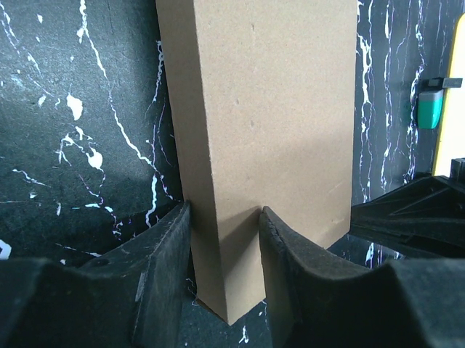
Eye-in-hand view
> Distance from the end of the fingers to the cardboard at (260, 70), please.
Approximately 7.2 centimetres
